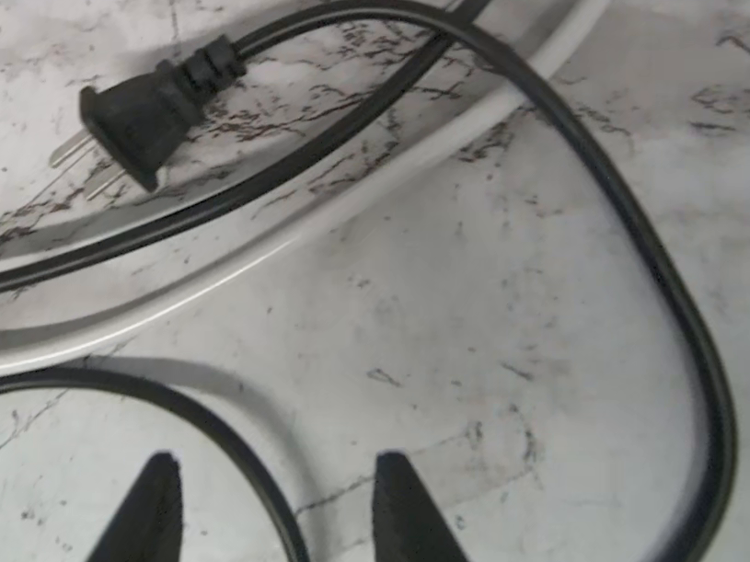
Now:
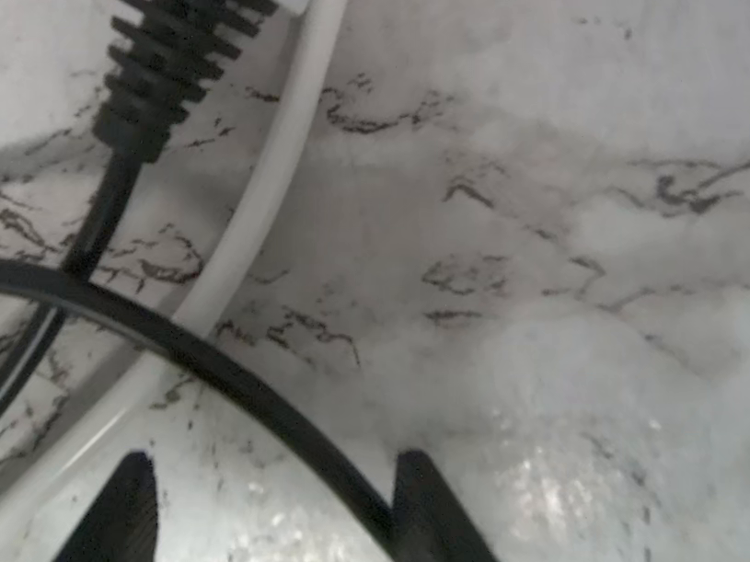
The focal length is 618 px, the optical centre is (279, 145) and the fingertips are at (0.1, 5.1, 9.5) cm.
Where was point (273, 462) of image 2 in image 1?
[551, 214]
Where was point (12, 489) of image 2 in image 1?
[338, 199]
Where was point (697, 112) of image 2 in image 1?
out of view
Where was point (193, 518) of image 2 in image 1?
[480, 246]
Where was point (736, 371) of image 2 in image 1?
out of view
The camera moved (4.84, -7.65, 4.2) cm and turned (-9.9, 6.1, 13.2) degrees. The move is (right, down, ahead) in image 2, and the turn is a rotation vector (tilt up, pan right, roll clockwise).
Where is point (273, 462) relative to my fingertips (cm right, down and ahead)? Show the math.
In image 1: (551, 214)
Lens distortion: small
With the camera's turn undone = (551, 214) rotated by (9.9, -6.1, -13.2) degrees = (473, 53)
Disparity in y = 53 - 462 = -409 px
Pixels from centre = 53 - 145 = -92 px
Depth = (focal length · move down - pixels from centre · move ahead) / disparity = (618 · (-7.65) - (-92) · 4.2) / (-409) = (-4727.7 - (-386.4)) / (-409) = -4341.3 / (-409) = 10.6 cm
Right of the camera ≈ -0.1 cm
Down from the camera ≈ 5.1 cm
Offset = (right, down, depth) - fingertips = (-0.1, 5.1, 10.6) - (0.1, 5.1, 9.5) = (-0.2, 0.0, 1.1) cm
Would closing now pinch that exact spot? maybe
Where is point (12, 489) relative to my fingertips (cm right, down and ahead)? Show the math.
In image 1: (338, 199)
Lens distortion: small
With the camera's turn undone = (338, 199) rotated by (9.9, -6.1, -13.2) degrees = (271, 85)
Disparity in y = 85 - 489 = -404 px
Pixels from centre = 85 - 145 = -60 px
Depth = (focal length · move down - pixels from centre · move ahead) / disparity = (618 · (-7.65) - (-60) · 4.2) / (-404) = (-4727.7 - (-252)) / (-404) = -4475.7 / (-404) = 11.1 cm
Right of the camera ≈ -4.8 cm
Down from the camera ≈ 5.8 cm
Offset = (right, down, depth) - fingertips = (-4.8, 5.8, 11.1) - (0.1, 5.1, 9.5) = (-4.9, 0.7, 1.6) cm
Would closing now pinch that exact spot? maybe
